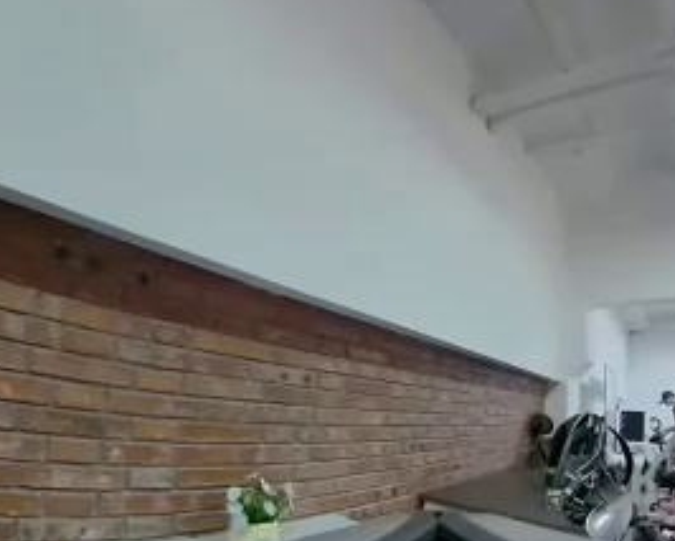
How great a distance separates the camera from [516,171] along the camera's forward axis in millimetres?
2358

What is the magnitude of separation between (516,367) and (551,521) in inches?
42.58

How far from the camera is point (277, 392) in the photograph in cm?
110.2

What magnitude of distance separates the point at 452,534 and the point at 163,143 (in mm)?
941

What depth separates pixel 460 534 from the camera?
3.17 inches

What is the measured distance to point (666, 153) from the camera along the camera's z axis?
7.909 ft

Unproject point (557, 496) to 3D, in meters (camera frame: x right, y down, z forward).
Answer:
(0.862, 0.911, 1.205)

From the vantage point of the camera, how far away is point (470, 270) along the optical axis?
5.671ft

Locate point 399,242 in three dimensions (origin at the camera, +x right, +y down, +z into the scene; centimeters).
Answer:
(22.1, -10.4, 138.0)

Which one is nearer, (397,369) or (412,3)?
(397,369)

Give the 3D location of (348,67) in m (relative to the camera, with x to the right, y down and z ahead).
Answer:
(0.019, -0.713, 1.308)

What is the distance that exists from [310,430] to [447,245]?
3.133 ft

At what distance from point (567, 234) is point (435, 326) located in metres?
2.398

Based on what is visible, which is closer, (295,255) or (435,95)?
(295,255)

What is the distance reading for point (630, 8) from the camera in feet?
4.907

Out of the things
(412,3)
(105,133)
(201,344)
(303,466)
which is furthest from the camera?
(412,3)

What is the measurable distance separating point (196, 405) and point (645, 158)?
3.553 m

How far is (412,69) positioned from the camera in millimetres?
1603

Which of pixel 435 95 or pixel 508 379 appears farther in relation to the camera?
pixel 508 379

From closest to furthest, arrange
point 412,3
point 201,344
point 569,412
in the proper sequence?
point 201,344
point 412,3
point 569,412

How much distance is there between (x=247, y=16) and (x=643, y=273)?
3.141 m

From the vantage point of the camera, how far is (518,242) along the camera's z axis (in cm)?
222.7

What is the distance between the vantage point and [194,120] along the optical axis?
903 millimetres
